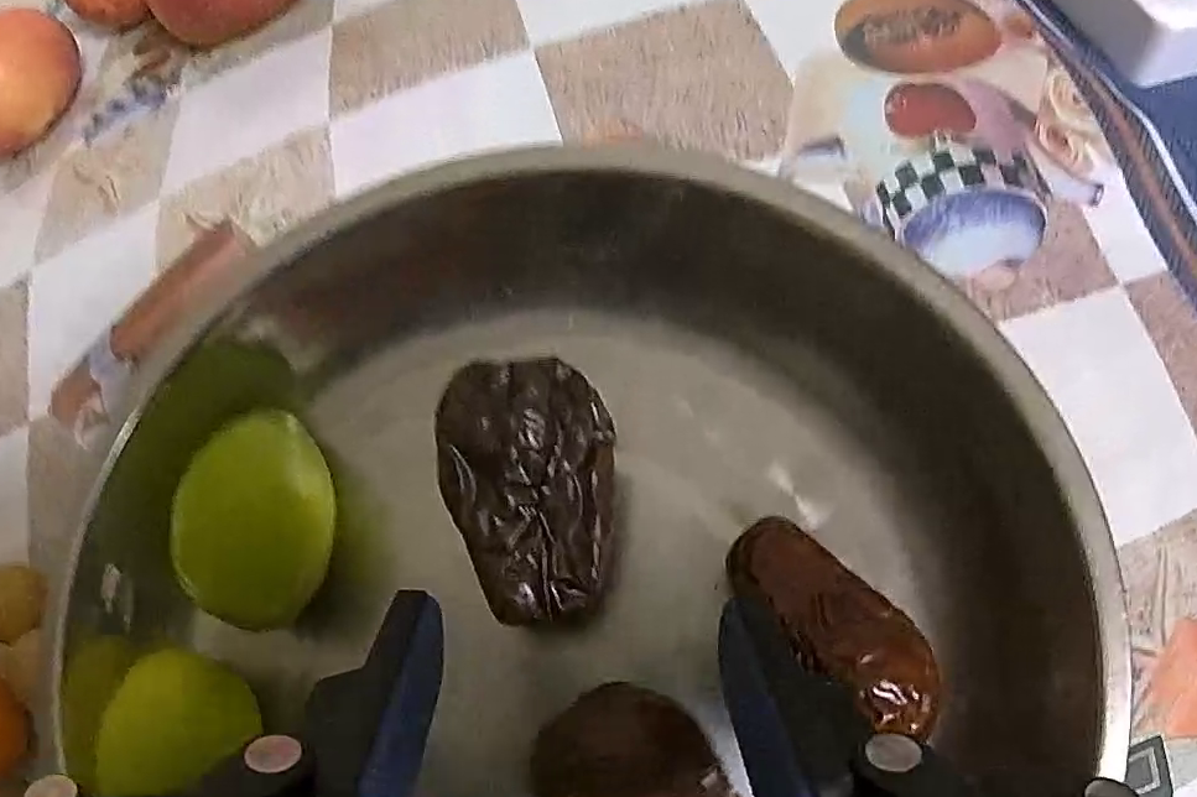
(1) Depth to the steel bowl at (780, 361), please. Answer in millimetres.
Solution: 166
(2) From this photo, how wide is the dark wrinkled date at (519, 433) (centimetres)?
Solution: 3.4
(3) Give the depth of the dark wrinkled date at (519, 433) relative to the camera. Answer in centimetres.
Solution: 14.4
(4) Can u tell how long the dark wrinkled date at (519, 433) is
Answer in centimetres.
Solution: 5.2
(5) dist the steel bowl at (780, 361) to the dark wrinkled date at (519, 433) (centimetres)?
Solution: 6.2
